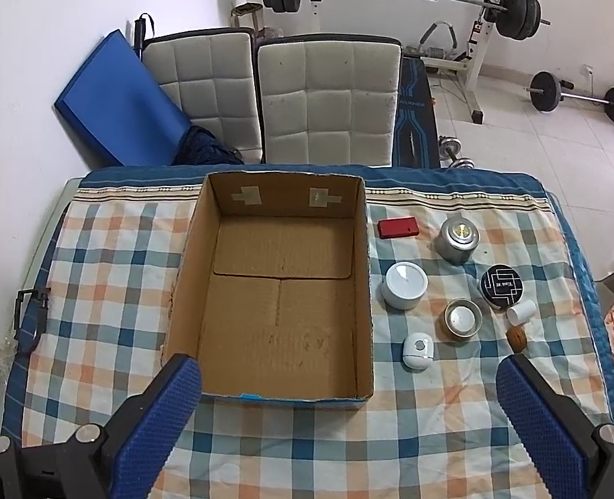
depth check: the spot at pixel x=159, y=127 beyond the spot at pixel x=583, y=114? Format: JSON
Answer: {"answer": false}
How far does the spot at pixel x=198, y=162 lie from the point of view of this shot? Report lengths in centimetres. A rough figure will do. Format: JSON
Answer: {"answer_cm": 127}
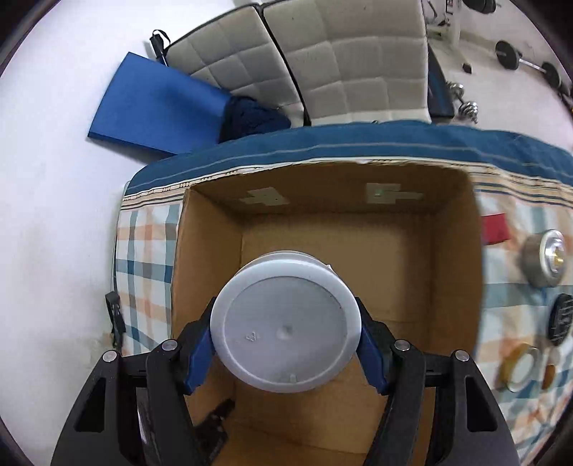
depth check: the spot at pixel x=234, y=390 beyond the spot at pixel x=113, y=122? Format: JSON
Answer: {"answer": false}
How far does the spot at pixel x=133, y=162 lie from the point of view of this shot? Report lengths in centimetres. A rough figure will do. Format: JSON
Answer: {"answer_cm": 61}
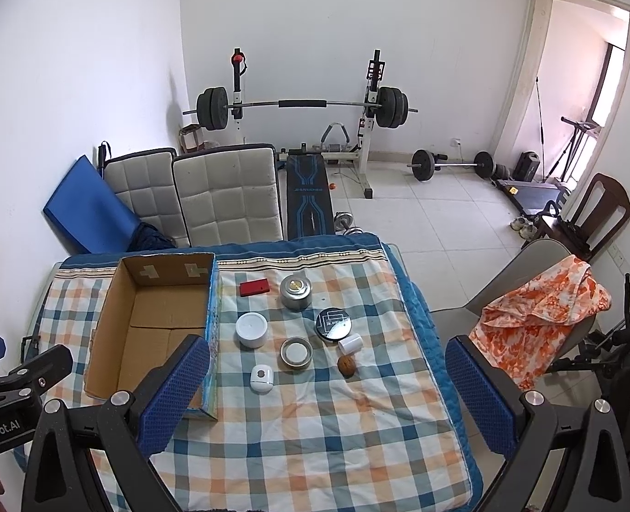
depth check: the spot at pixel x=320, y=226 beyond the spot at pixel x=143, y=220? Format: JSON
Answer: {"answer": true}
How far does the spot at pixel x=160, y=177 lie from the point of view of this shot? Report lengths in centimetres. A rough figure will do. Format: JSON
Answer: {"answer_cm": 119}
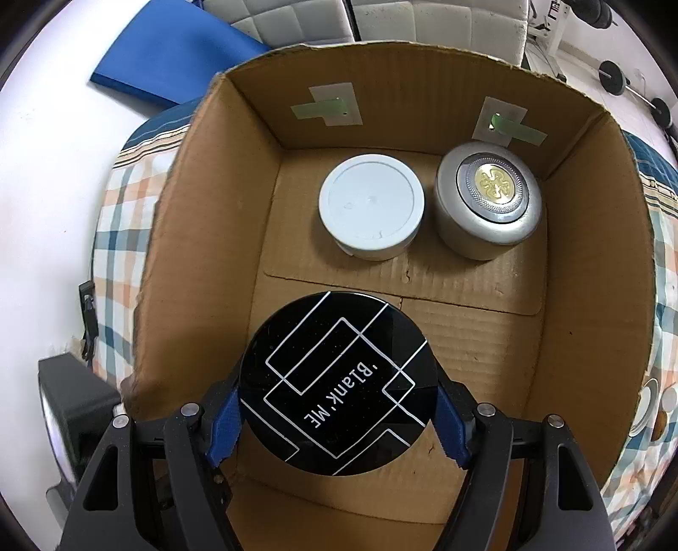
depth check: the spot at pixel x=357, y=299 beyond the spot at pixel x=257, y=70? Format: JSON
Answer: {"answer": false}
How far does the spot at pixel x=434, y=251 lie from the point of view of this shot? Report lengths in centimetres. A rough figure will do. Format: JSON
Answer: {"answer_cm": 20}
